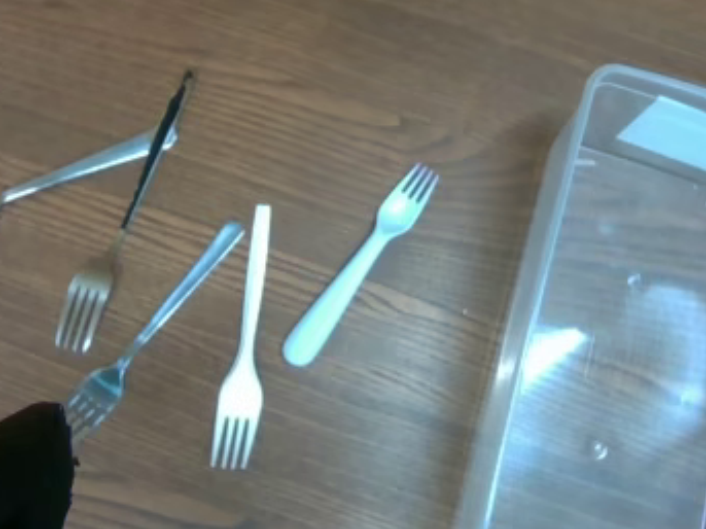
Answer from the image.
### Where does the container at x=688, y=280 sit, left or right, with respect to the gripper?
right

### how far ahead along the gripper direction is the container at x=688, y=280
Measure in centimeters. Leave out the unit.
33.7

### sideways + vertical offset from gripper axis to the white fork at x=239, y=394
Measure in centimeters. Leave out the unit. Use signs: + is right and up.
-10.1, -22.2

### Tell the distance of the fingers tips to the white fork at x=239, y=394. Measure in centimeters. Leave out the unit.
35.2

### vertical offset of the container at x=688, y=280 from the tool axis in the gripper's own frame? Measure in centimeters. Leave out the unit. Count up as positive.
-19.1

